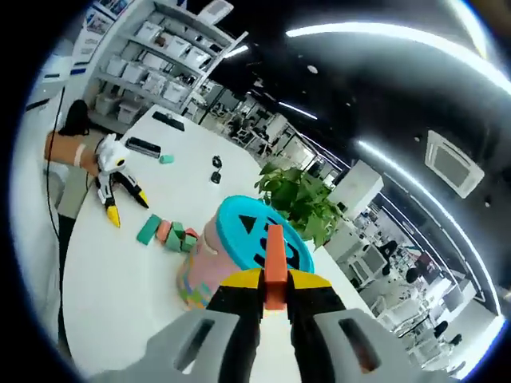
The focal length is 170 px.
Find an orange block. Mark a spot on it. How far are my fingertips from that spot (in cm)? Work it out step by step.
Where the fingertips would meet: at (283, 263), depth ≈ 12.8 cm
Orange block: at (275, 245), depth ≈ 13.3 cm
Ahead = object depth − fingertip depth = 13.3 − 12.8 = 0.5 cm
Right of the fingertips ≈ -0.6 cm
Down from the fingertips ≈ -1.4 cm
Total distance = √(ahead² + right² + down²) = √(0.5² + (-0.6)² + (-1.4)²) = 1.6 cm
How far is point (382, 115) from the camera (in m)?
2.200
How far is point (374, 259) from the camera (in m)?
2.057
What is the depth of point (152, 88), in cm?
139.0
